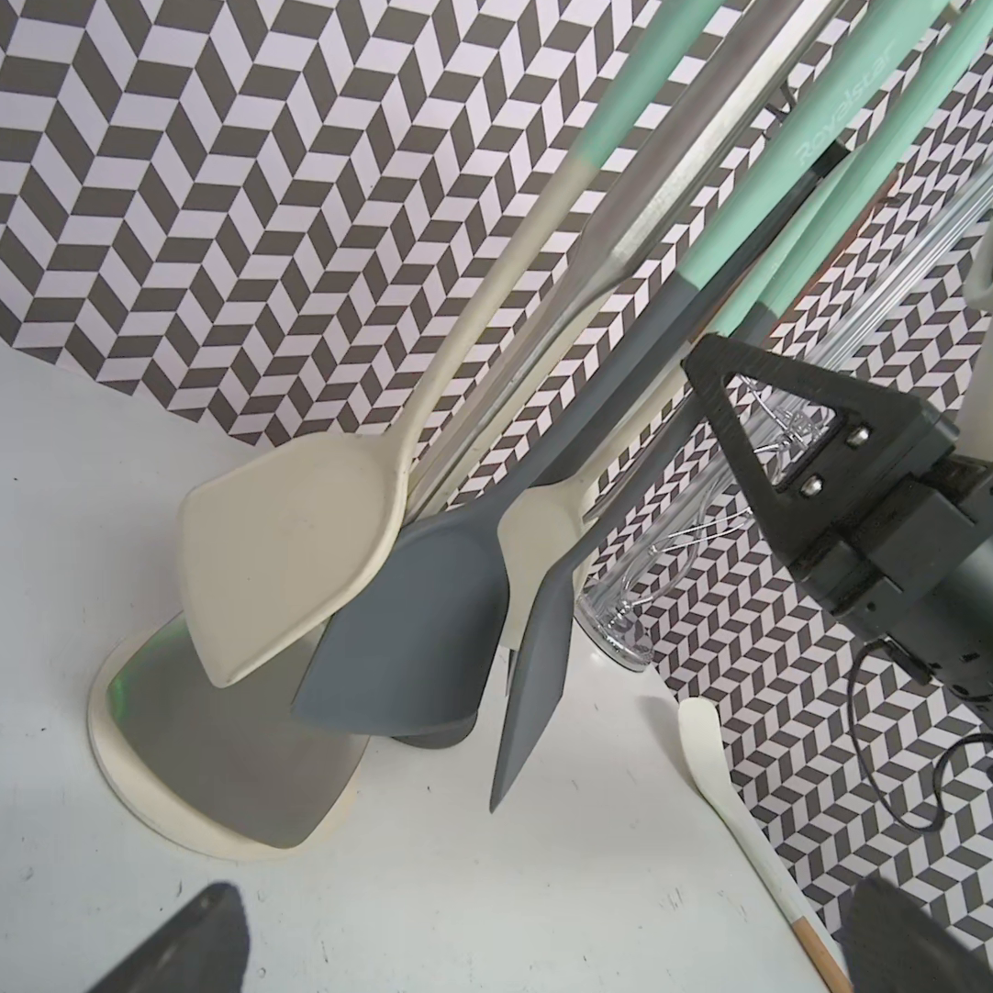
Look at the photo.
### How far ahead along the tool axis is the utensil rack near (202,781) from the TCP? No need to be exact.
About 5 inches

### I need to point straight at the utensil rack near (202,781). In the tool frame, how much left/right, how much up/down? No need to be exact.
Left: 5 inches, down: 5 inches

